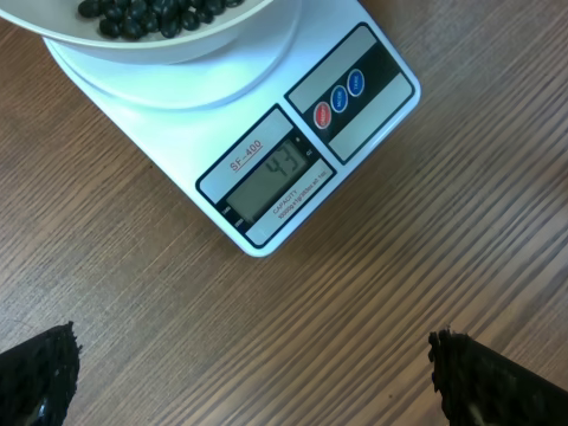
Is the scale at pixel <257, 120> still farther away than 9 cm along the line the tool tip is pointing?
yep
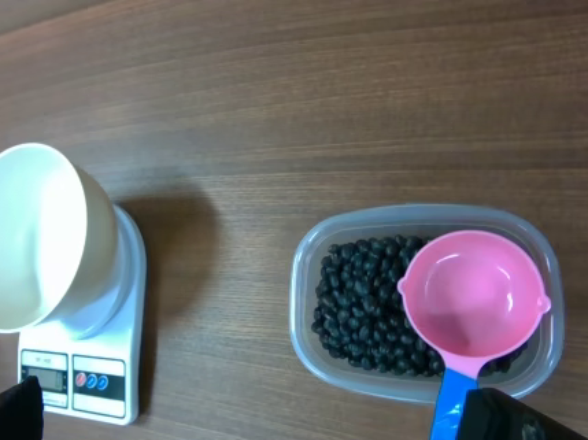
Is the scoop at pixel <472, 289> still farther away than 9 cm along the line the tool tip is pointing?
yep
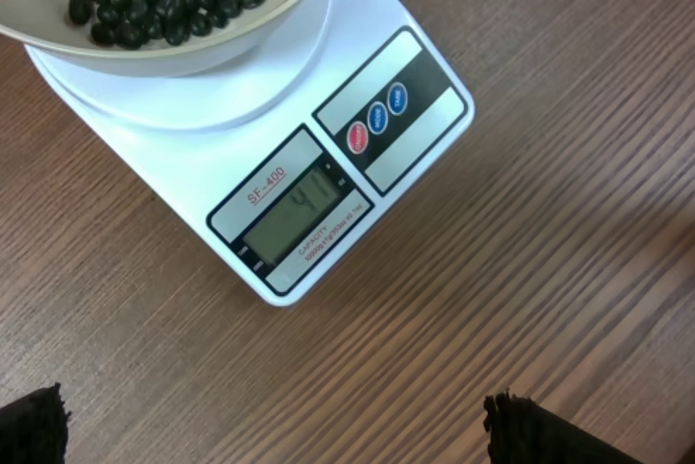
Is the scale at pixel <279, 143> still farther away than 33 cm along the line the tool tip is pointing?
nope
